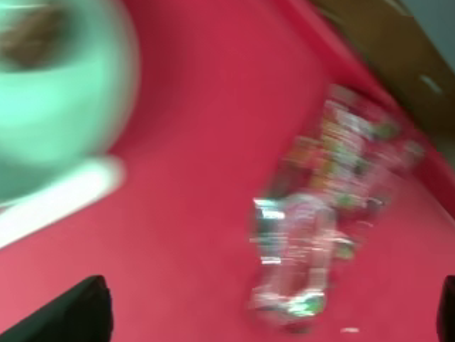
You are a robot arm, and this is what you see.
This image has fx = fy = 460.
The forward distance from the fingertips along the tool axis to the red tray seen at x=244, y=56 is 18 cm.
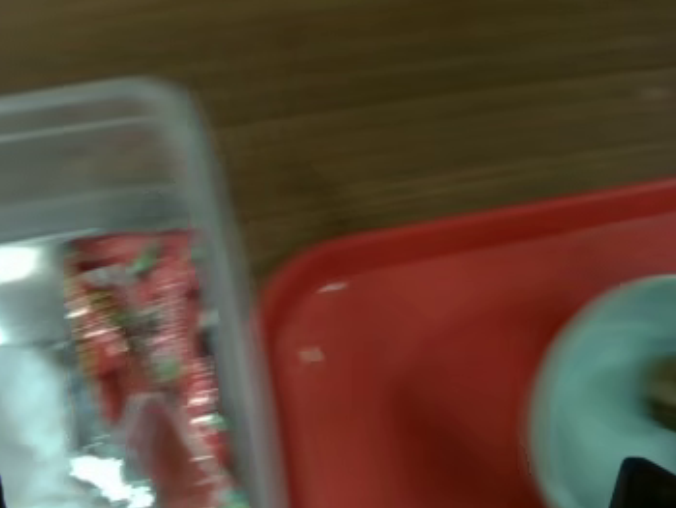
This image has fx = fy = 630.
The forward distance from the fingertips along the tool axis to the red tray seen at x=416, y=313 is 17 cm.
